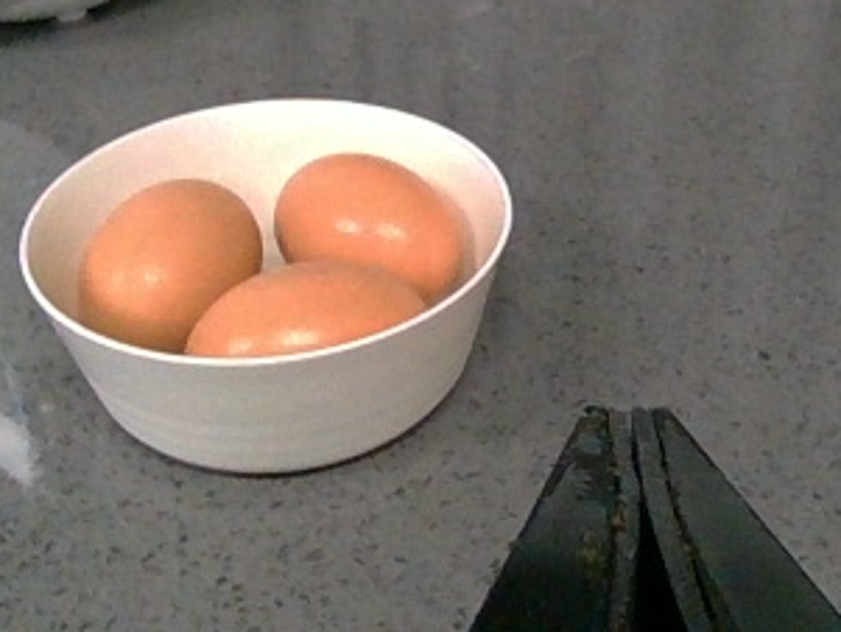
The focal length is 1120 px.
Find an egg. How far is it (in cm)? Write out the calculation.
Position in the image: (350, 205)
Opposite edges: (279, 191), (464, 246)
Size in the image = √((464 − 279)² + (246 − 191)²) = 193 px
Real size ≈ 5.3 cm
Distance from the camera = focal length × real size ÷ size in the image = 1120 × 5.3 ÷ 193 = 30.8 cm
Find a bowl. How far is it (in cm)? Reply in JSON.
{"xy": [244, 415], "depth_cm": 23.8}
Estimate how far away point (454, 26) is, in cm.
50.8
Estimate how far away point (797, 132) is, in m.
0.422
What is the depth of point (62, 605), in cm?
23.1
